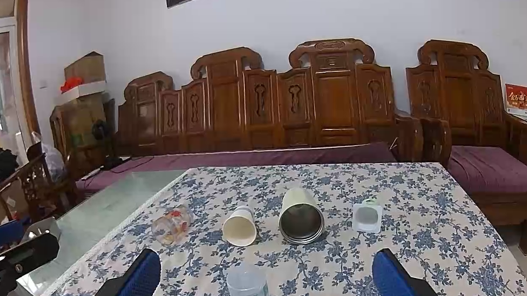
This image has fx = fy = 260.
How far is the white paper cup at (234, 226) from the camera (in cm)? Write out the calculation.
True span ≈ 6.7 cm
Edges: (222, 226), (255, 226)
Span in pixels = 255 - 222 = 33 px
Depth = focal length · true span / span in pixels = 260 · 6.7 / 33 = 52.8 cm
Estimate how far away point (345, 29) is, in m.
1.36
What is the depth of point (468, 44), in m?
1.10
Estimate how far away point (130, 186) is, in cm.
99.8
